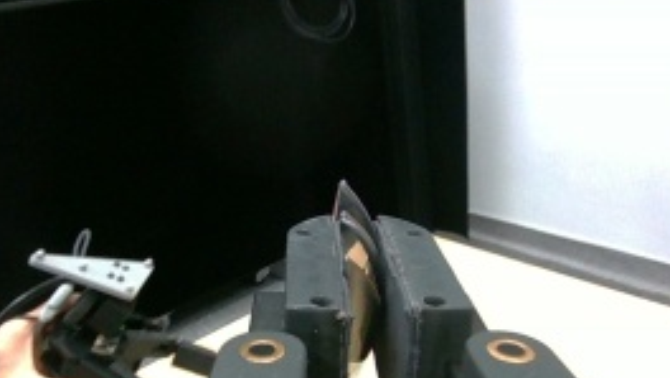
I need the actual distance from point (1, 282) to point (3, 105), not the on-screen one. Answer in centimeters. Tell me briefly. Estimated: 39 cm.
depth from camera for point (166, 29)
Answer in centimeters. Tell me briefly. Estimated at 132 cm.
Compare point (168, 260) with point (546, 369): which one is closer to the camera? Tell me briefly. Point (546, 369), I think.
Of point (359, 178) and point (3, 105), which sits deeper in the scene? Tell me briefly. That's point (359, 178).
